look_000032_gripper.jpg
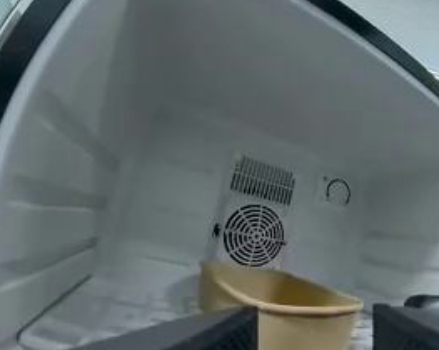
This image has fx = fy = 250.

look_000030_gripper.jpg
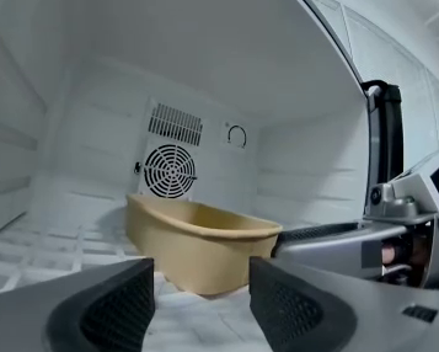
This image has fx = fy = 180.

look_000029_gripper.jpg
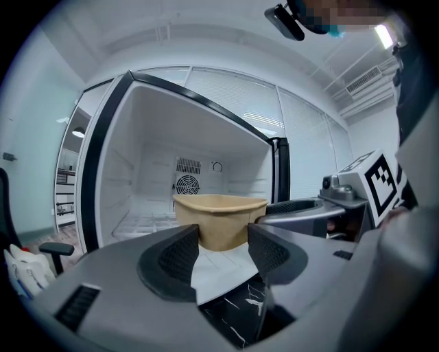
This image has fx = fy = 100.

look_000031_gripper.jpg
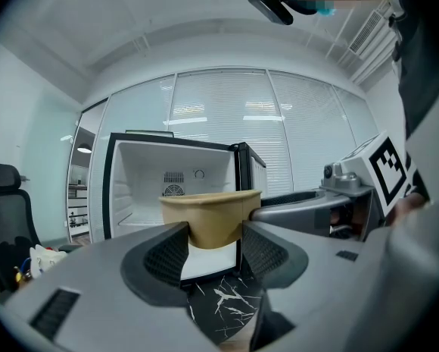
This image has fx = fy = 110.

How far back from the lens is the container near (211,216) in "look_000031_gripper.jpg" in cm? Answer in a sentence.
The container near (211,216) in "look_000031_gripper.jpg" sits 11.0 centimetres from the camera.
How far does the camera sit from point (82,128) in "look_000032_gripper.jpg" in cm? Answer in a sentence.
The depth of point (82,128) in "look_000032_gripper.jpg" is 17.2 centimetres.
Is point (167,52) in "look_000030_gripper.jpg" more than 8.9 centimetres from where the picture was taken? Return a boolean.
True
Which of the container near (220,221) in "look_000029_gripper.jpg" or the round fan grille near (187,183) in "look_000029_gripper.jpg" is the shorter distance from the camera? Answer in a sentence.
In the comparison between the container near (220,221) in "look_000029_gripper.jpg" and the round fan grille near (187,183) in "look_000029_gripper.jpg", the closer to the camera is the container.
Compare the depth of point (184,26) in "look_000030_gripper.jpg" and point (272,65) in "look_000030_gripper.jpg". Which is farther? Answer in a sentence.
Between point (272,65) in "look_000030_gripper.jpg" and point (184,26) in "look_000030_gripper.jpg", the one that lies farther from the camera is point (272,65) in "look_000030_gripper.jpg".
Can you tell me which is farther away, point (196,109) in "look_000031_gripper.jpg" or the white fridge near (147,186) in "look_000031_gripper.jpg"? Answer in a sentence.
As for point (196,109) in "look_000031_gripper.jpg" and the white fridge near (147,186) in "look_000031_gripper.jpg", the farther away is point (196,109) in "look_000031_gripper.jpg".
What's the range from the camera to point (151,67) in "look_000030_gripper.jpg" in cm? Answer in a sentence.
The range from the camera to point (151,67) in "look_000030_gripper.jpg" is 22.7 centimetres.
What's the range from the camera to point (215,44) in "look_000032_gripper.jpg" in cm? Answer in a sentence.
The estimated depth of point (215,44) in "look_000032_gripper.jpg" from the camera is 20.1 centimetres.
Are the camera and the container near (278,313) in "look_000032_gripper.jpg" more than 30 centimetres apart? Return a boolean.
False
